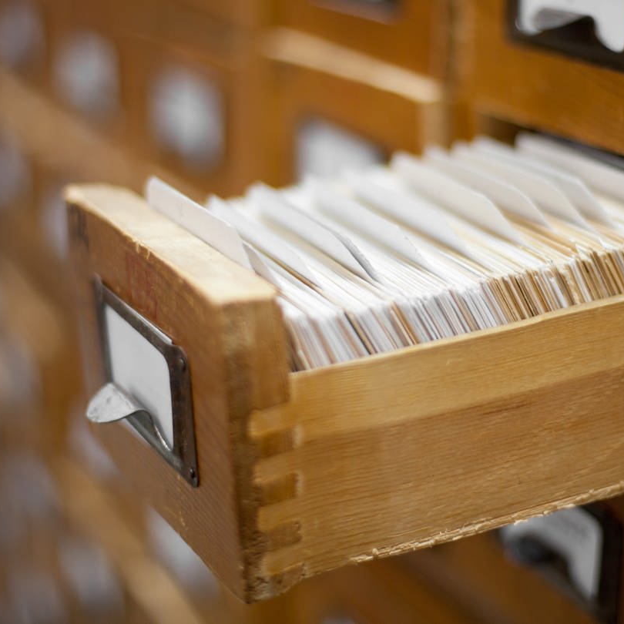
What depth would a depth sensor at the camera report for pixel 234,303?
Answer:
roughly 0.563 metres
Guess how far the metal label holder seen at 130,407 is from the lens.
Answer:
roughly 0.637 metres
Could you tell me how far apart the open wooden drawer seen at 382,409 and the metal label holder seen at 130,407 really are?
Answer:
roughly 0.102 metres
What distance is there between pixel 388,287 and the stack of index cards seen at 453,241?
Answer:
roughly 0.048 metres
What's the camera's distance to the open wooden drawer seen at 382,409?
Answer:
roughly 0.602 metres
